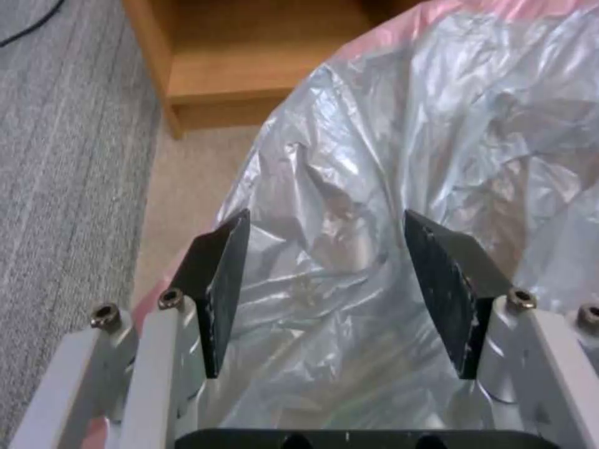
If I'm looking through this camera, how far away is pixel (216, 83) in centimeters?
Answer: ~46.2 cm
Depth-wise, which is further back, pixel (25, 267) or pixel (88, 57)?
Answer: pixel (88, 57)
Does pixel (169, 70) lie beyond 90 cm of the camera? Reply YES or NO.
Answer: NO
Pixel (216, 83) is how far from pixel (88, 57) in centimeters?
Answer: ~31.7 cm
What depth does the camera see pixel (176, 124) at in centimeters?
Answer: ~48.5 cm
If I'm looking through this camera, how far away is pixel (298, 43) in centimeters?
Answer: ~49.8 cm
